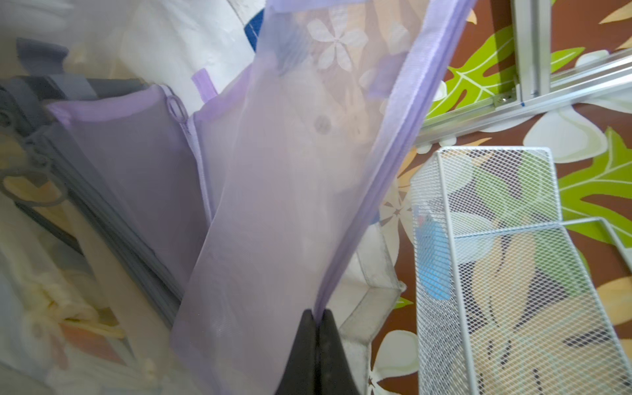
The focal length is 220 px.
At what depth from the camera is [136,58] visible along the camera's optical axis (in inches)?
6.82

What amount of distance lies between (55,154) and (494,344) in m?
0.366

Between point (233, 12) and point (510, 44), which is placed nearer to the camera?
point (233, 12)

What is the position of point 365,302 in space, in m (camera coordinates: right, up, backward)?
(0.046, -0.089, -0.201)

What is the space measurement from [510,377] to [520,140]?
29.1cm

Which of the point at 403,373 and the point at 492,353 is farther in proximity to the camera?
the point at 403,373

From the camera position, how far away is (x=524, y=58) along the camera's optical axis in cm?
28.6

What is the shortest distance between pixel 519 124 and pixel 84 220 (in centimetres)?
51.5

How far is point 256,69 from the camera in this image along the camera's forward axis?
0.540 feet

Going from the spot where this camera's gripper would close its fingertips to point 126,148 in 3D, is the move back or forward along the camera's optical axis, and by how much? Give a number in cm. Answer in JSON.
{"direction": "forward", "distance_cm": 4.6}

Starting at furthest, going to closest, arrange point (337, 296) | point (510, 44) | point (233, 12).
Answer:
point (510, 44), point (337, 296), point (233, 12)

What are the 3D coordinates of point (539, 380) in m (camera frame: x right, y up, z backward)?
(0.194, -0.148, -0.191)

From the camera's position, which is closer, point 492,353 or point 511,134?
point 492,353

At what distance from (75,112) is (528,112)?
50.2 cm

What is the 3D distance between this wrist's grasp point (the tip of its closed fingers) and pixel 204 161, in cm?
15.4

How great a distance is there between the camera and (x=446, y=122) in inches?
15.65

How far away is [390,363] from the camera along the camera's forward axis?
26.5 cm

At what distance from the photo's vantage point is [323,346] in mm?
73

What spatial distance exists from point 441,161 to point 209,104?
208mm

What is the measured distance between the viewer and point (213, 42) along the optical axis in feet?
0.530

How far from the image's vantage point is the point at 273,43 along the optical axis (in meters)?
0.157

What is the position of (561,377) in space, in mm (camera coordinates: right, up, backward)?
(206, -141, -185)

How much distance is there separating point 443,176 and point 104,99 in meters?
0.247

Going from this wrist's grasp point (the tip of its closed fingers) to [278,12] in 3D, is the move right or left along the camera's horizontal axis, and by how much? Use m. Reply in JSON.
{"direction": "left", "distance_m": 0.025}

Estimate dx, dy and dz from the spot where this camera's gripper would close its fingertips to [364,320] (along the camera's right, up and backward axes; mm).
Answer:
(40, -44, -87)

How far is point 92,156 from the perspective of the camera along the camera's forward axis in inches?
4.86

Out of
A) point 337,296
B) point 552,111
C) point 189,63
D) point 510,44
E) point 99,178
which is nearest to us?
point 99,178
